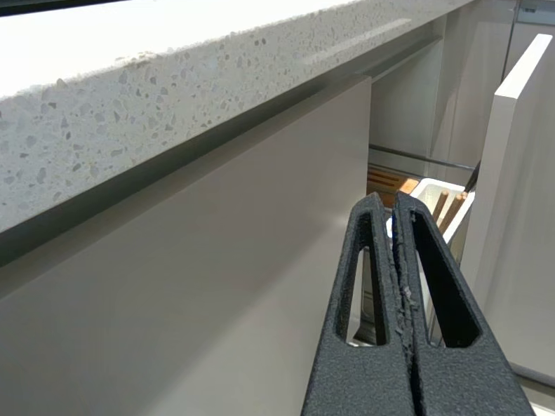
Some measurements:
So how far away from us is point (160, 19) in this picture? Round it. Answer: Roughly 24 centimetres from the viewpoint.
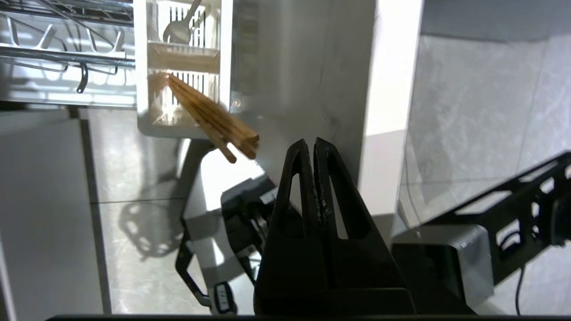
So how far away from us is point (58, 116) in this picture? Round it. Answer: Roughly 63 centimetres from the viewpoint.
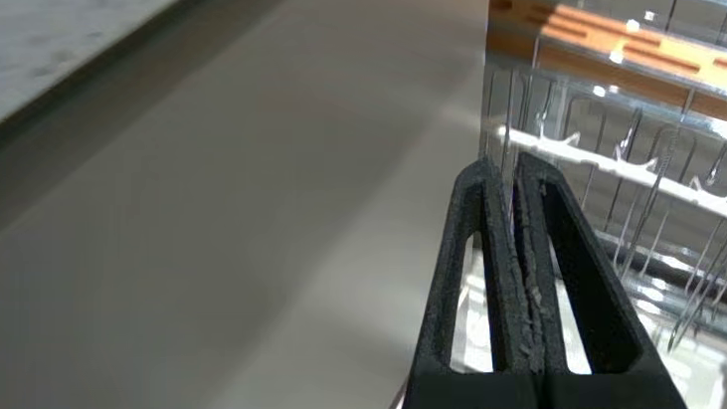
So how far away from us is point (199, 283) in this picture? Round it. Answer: Roughly 21 centimetres from the viewpoint.
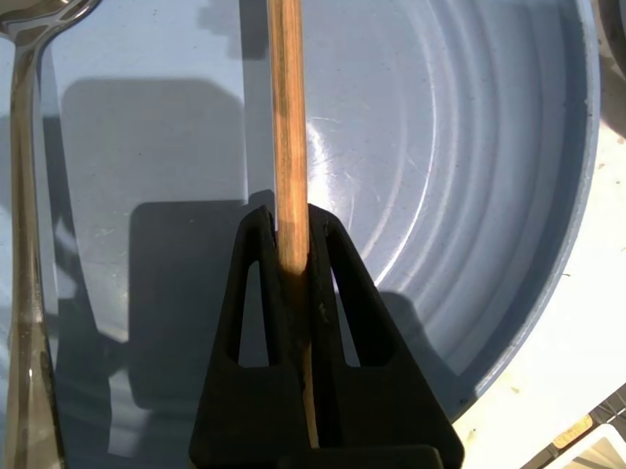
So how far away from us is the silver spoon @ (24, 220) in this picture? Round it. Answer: Roughly 13 centimetres from the viewpoint.
